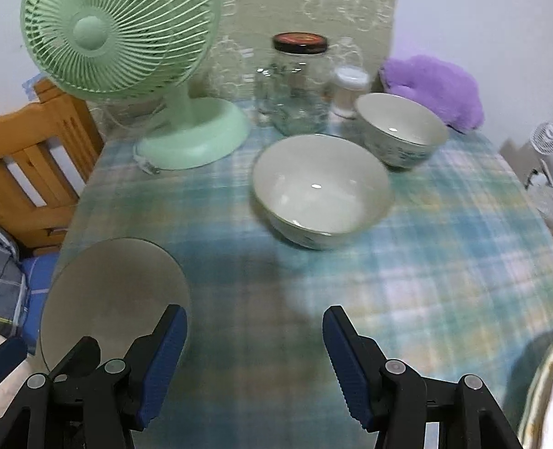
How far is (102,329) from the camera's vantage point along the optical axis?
171 mm

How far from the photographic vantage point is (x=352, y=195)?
28.0 centimetres

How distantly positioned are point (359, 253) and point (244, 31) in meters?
0.370

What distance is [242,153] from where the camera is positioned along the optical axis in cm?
36.5

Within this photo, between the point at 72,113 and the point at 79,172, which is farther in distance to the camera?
the point at 79,172

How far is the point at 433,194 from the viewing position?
0.325 m

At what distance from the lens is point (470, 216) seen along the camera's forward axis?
30.5 centimetres

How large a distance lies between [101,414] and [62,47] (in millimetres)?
286

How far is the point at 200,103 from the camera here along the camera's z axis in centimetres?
41.5

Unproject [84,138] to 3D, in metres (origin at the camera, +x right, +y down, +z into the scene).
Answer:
(-0.352, -0.167, 0.420)

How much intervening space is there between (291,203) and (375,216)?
88mm

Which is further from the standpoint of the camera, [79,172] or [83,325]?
[79,172]

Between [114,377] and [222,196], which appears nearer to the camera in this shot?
[114,377]

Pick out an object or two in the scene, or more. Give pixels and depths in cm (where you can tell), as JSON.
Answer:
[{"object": "clear glass jar", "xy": [300, 82]}, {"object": "green desk fan", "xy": [119, 41], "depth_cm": 17.5}, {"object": "table", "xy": [462, 247], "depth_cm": 27.6}]

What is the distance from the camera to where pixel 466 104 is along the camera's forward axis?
15.27 inches

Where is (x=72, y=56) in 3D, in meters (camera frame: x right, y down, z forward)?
(-0.184, -0.161, 0.175)

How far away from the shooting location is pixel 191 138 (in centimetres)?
35.7

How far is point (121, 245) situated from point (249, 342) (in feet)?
0.424
